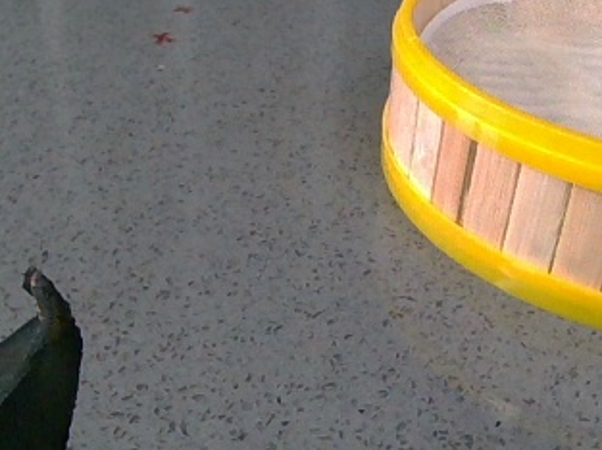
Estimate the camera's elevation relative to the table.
176 mm
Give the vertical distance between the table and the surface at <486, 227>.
21 mm
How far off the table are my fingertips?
105 mm
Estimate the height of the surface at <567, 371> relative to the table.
0 mm
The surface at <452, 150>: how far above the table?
43 mm
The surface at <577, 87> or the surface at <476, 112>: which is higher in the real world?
The surface at <476, 112>
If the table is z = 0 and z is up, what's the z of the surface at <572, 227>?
35 mm
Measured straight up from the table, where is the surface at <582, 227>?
36 mm
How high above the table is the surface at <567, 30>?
34 mm
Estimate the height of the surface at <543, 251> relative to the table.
22 mm
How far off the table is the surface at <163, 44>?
0 mm
